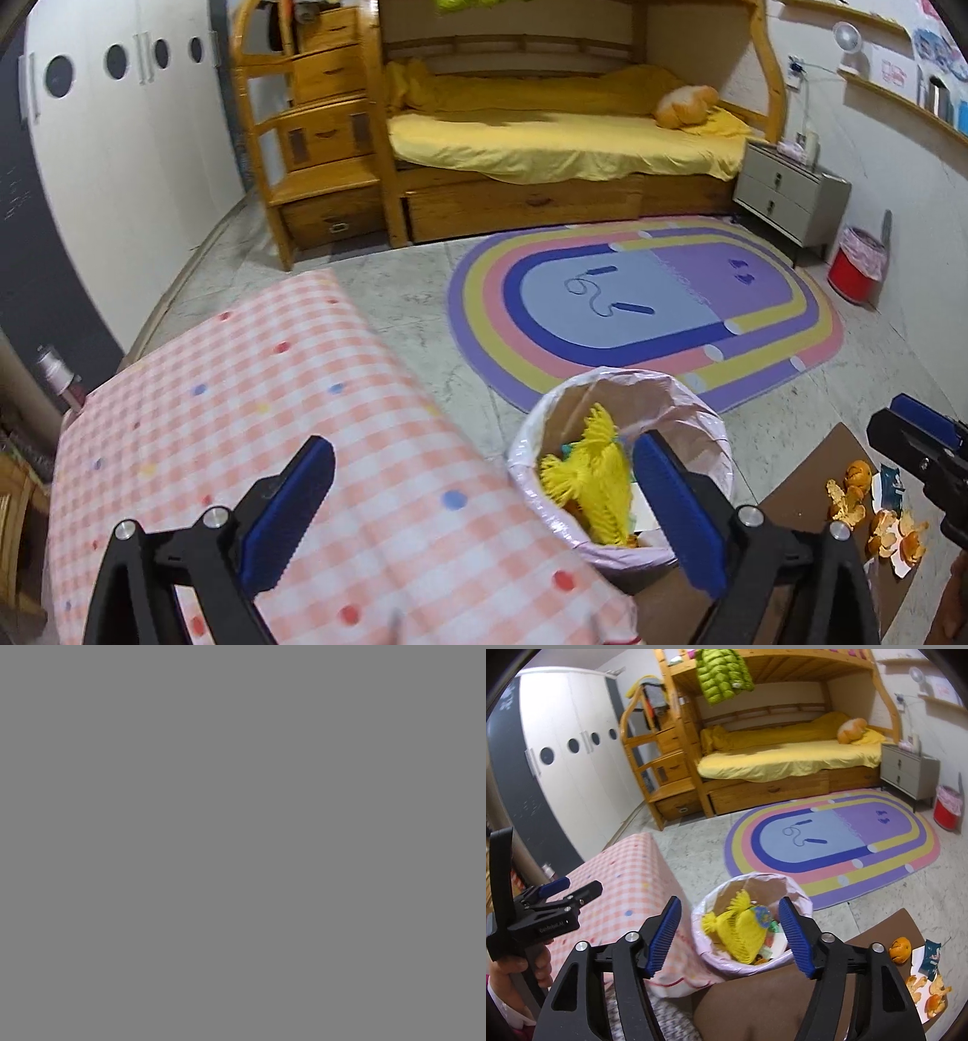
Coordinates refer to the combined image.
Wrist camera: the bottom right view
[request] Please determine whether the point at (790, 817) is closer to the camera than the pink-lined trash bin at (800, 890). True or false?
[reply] false
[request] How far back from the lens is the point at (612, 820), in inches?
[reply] 65.6 in, roughly.
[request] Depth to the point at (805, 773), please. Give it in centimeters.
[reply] Depth: 117.9 cm.
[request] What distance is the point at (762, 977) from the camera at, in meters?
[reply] I'd estimate 0.264 m.
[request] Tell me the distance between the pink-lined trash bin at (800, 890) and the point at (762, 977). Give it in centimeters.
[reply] roughly 22.0 cm
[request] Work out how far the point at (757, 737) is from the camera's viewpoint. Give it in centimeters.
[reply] About 188.2 cm from the camera.
